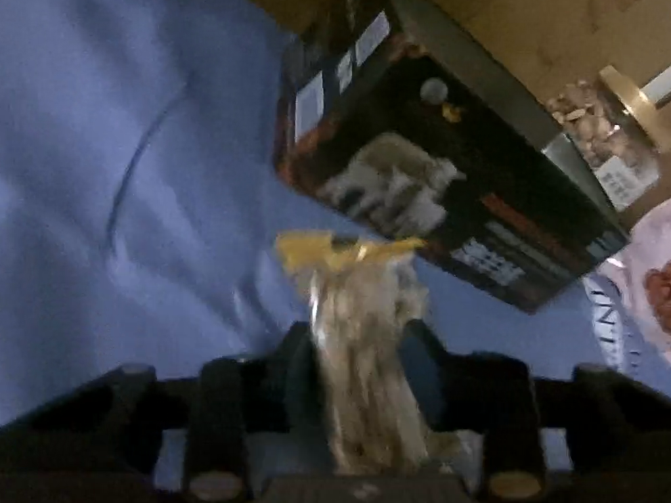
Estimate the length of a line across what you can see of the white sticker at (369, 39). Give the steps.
Actual span ≈ 2.0 cm
Endpoints: (355, 56), (387, 19)
Span in the image = √((387 - 355)² + (56 - 19)²) = 49 px
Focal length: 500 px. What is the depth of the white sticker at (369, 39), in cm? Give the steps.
Distance from the camera = focal length · actual span / span in the image = 500 · 2.0 / 49 = 20.4 cm
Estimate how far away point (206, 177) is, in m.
0.17
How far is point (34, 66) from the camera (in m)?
0.14
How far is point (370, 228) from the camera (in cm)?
23.7
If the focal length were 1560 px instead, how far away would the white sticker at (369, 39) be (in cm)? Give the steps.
Distance from the camera = focal length · actual span / span in the image = 1560 · 2.0 / 49 = 63.7 cm
